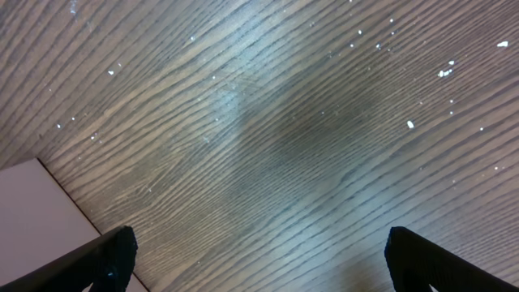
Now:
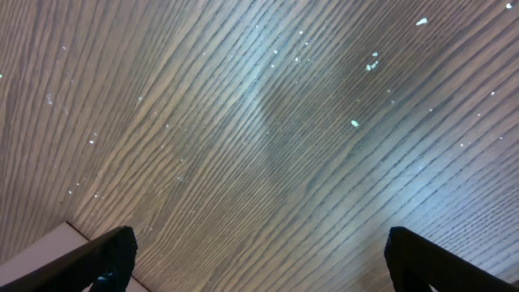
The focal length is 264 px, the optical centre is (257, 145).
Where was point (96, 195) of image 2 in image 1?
[92, 137]
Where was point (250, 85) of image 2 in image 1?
[322, 59]
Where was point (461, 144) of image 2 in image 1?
[496, 167]
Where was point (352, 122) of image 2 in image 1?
[408, 122]
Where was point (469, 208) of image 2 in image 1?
[482, 229]
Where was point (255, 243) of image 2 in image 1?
[267, 227]
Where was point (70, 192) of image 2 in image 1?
[59, 126]
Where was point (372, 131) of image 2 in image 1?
[424, 136]
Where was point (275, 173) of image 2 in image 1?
[315, 156]
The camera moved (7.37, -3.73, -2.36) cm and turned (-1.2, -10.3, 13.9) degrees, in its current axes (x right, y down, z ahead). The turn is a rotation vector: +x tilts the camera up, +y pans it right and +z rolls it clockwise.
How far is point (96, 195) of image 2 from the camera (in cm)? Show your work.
Match in image 1: (92, 137)
Lens distortion: small
With the camera's turn undone = (92, 137) rotated by (1.2, 10.3, -13.9) degrees = (154, 163)
Parallax in x = 154 - 96 = 58 px
Pixels from centre = 154 - 257 = -103 px
Depth = (focal length * move right - pixels from centre * move ahead) / parallax = (264 * 7.37 - (-103) * (-2.36)) / 58 = (1945.68 - 243.08) / 58 = 1702.6 / 58 = 29.4 cm
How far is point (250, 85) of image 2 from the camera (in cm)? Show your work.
Match in image 1: (322, 59)
Lens distortion: small
With the camera's turn undone = (322, 59) rotated by (1.2, 10.3, -13.9) degrees = (350, 28)
Parallax in x = 350 - 250 = 100 px
Pixels from centre = 350 - 257 = 93 px
Depth = (focal length * move right - pixels from centre * move ahead) / parallax = (264 * 7.37 - 93 * (-2.36)) / 100 = (1945.68 - (-219.48)) / 100 = 2165.16 / 100 = 21.7 cm
